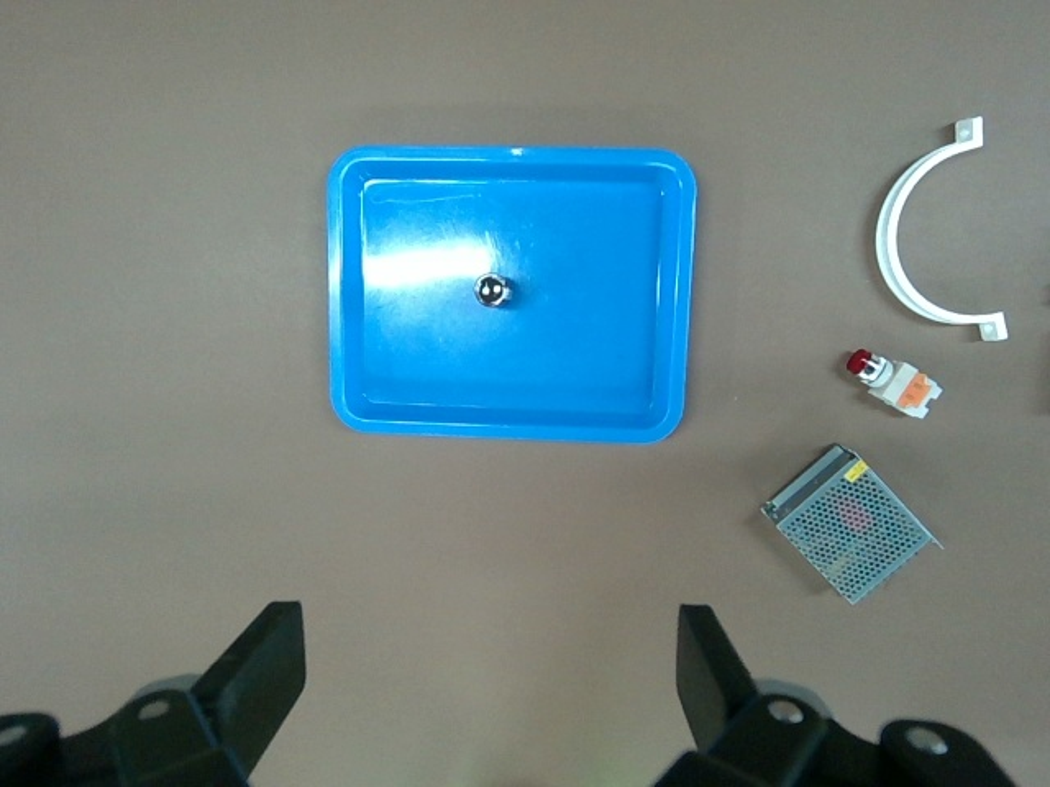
Input: Is the perforated metal box at (847, 523) more likely than the blue tray at (581, 230) to fit entirely within the robot hand?
Output: Yes
Input: If the wrist turned the camera toward the perforated metal box at (847, 523), would it be turning left or right?
Output: Right
Input: If I flick the perforated metal box at (847, 523) sideways toward whichever left-or-right border of the image is closest, does it go right or left?
Output: Right
